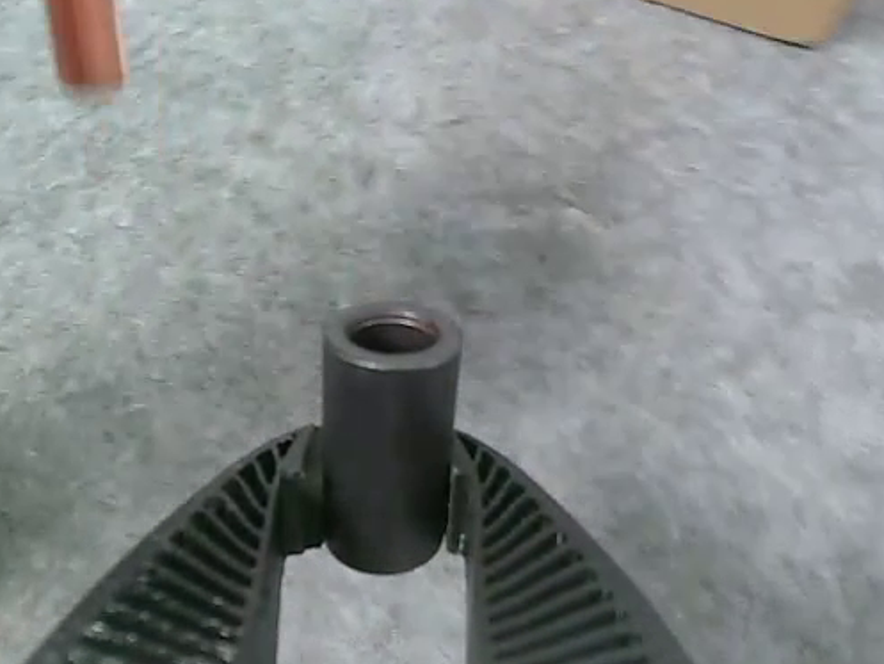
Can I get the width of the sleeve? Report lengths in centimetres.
2.0 cm
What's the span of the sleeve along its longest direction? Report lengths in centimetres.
Looks like 4.2 cm.
